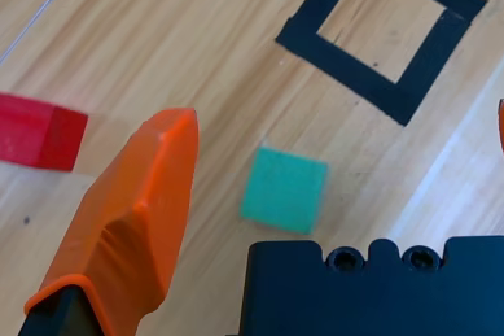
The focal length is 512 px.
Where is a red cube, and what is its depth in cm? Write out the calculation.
Position in the image: (30, 132)
Edge pixels: (24, 164), (40, 102)
Size in the image = √((40 − 24)² + (164 − 102)²) = 64 px
Actual size ≈ 3.8 cm
Distance from the camera = focal length × actual size ÷ size in the image = 512 × 3.8 ÷ 64 = 30.4 cm
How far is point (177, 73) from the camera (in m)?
0.34
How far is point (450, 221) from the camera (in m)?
0.31
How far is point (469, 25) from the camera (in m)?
0.33
